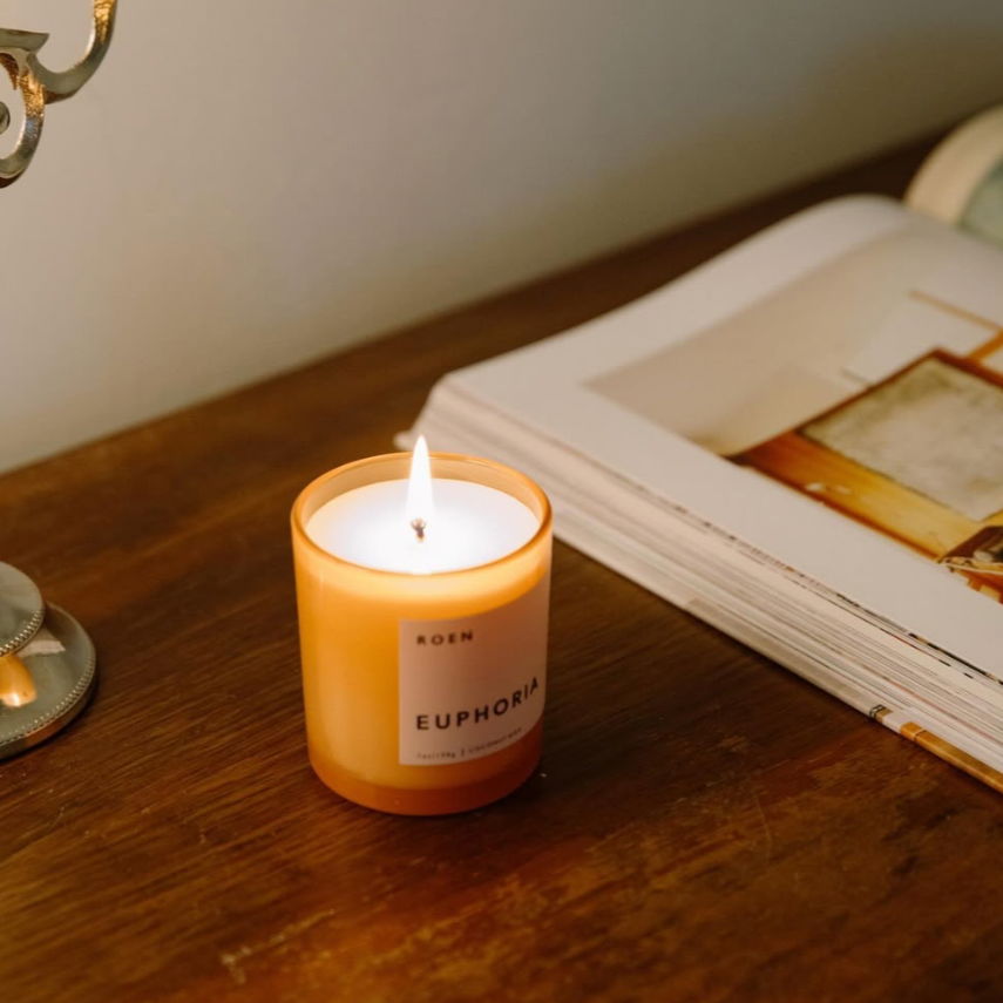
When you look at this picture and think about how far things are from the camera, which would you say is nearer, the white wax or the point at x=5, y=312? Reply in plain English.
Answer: The nearer one is the white wax.
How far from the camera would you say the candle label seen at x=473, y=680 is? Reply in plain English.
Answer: Estimated at 25.6in.
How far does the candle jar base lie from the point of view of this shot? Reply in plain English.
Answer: Close to 26.6in.
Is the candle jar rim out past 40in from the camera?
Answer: No.
